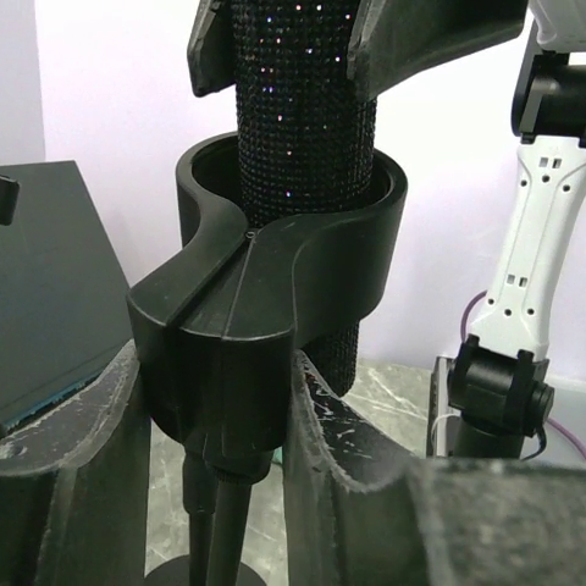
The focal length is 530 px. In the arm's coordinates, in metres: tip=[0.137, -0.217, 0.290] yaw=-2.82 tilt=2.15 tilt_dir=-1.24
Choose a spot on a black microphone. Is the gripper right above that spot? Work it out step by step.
Black microphone: at (304, 119)
Spot straight below the gripper: (226, 358)
Error right in the image ≈ 0.018 m
Error up in the image ≈ 0.000 m
Image right, in the arm's axes = (cos(yaw), sin(yaw)) = (cos(-2.82), sin(-2.82)) = (-0.949, -0.316)
Image up, in the arm's axes = (-sin(yaw), cos(yaw)) = (0.316, -0.949)
Move = error right × image right + error up × image up = 0.018 × (-0.949, -0.316) + 0.000 × (0.316, -0.949) = (-0.017, -0.006) m
New position = tip + move = (0.137, -0.217) + (-0.017, -0.006) = (0.120, -0.223) m
Distance to move = √((-0.017)² + (-0.006)²) = 0.018 m
Lined up (within 0.02 m)? 0.018 < 0.02, so yes
